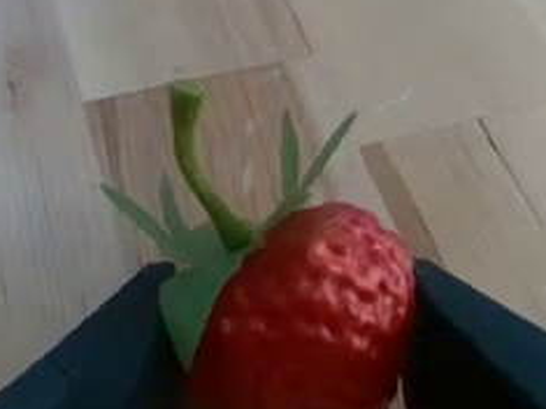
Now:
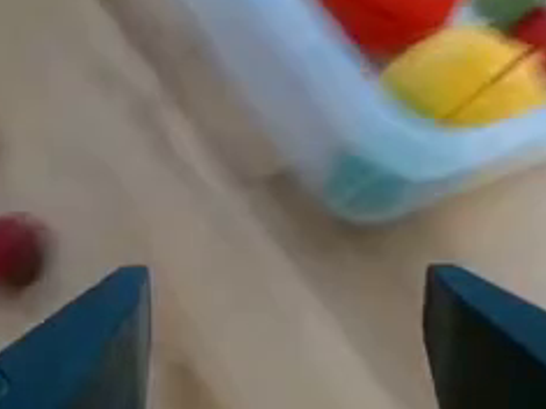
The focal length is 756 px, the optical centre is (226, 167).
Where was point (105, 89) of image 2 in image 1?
out of view
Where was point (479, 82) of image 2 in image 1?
out of view
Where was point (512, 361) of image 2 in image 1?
on the gripper
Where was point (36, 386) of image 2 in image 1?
on the gripper
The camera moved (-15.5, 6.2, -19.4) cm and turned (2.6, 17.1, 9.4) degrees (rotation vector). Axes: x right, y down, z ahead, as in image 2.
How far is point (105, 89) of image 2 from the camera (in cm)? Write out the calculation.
Match in image 1: out of view, so can't triangulate
Depth ≈ 25.0 cm
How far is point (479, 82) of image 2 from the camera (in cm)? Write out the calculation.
Match in image 1: out of view, so can't triangulate
Depth ≈ 22.3 cm
